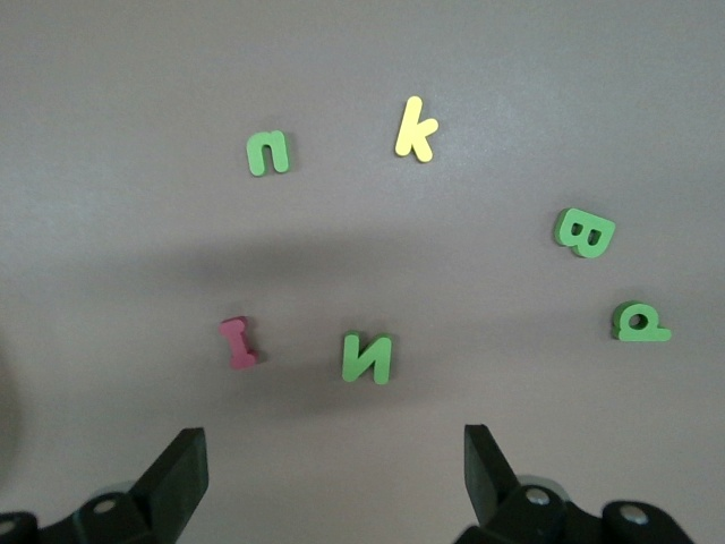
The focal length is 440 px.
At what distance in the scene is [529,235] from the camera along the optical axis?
0.268 metres

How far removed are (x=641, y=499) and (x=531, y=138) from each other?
0.837 feet

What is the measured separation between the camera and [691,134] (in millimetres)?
255

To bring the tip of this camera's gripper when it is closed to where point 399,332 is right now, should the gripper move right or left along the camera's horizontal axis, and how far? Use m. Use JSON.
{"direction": "right", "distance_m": 0.033}

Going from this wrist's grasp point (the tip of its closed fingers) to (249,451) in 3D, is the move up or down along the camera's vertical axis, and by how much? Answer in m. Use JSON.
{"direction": "down", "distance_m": 0.062}

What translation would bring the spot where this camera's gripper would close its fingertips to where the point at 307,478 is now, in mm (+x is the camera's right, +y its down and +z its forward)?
(-29, 82, 138)

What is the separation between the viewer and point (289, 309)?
0.280 metres

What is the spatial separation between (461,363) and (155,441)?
21.5cm

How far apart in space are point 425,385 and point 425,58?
0.201 m

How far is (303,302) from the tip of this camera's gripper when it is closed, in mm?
126

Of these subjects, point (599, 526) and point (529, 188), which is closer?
point (599, 526)

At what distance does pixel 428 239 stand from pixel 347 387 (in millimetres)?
110

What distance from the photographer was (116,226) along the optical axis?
273 millimetres

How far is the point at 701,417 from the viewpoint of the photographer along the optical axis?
287mm

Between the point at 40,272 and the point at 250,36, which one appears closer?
the point at 250,36

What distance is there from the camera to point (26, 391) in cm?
29.5

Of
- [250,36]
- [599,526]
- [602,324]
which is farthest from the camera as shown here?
[602,324]

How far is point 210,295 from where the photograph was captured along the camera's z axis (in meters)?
0.280

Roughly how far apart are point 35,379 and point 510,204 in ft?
1.087

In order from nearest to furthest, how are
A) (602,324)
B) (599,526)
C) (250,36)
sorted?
(599,526) → (250,36) → (602,324)

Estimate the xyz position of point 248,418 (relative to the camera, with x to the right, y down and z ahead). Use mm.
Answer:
(-78, 98, 295)

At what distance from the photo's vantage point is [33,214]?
0.273 m

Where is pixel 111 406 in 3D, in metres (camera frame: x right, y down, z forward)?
(-0.172, 0.090, 0.295)

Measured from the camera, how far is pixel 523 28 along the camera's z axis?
248mm

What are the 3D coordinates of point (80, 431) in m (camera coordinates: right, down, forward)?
(-0.195, 0.108, 0.299)

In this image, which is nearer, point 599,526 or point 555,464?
point 599,526

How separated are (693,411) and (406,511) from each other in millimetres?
203
